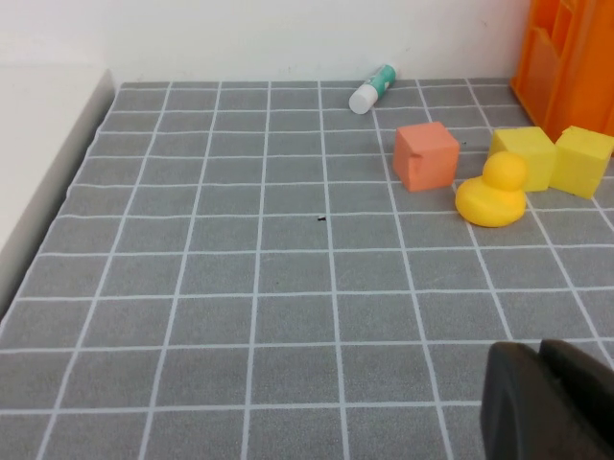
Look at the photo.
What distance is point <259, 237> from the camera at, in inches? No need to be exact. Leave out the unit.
16
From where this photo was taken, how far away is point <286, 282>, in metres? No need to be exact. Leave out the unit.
0.38
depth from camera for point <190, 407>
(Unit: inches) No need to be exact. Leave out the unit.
12
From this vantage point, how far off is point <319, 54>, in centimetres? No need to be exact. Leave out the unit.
58
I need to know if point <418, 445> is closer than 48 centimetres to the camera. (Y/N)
Y
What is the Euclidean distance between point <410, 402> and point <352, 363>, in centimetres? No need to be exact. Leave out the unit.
4
